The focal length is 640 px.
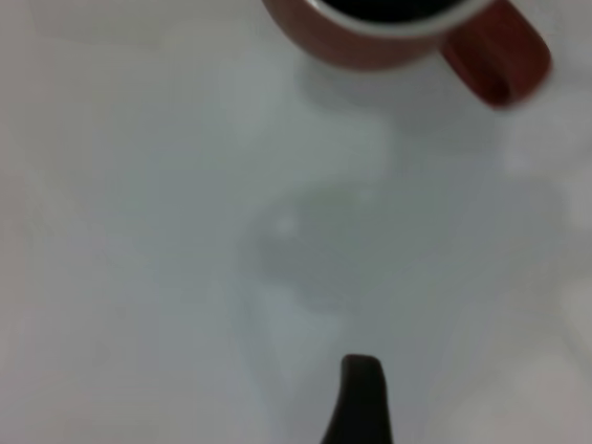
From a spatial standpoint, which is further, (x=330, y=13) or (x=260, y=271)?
(x=260, y=271)

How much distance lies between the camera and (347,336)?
0.303 metres

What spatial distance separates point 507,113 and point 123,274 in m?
0.189

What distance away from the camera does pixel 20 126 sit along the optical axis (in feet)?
0.920

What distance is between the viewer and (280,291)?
29.8 centimetres

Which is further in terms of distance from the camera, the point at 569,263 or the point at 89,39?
the point at 569,263

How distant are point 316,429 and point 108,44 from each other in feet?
0.665

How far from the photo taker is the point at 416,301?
0.988 ft

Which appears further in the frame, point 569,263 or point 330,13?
point 569,263

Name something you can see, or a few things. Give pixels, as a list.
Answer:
- cup (377, 27)

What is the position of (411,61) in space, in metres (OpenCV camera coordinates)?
(0.048, -0.067, 0.269)

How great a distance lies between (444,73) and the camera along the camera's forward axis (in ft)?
0.932

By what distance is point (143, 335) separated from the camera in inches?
11.75

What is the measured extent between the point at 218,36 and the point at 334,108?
6.0 cm

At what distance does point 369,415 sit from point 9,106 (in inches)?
9.36

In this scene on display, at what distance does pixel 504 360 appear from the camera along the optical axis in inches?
12.13

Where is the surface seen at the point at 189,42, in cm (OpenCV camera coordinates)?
(-4.6, -7.8, 27.8)

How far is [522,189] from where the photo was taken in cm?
29.4
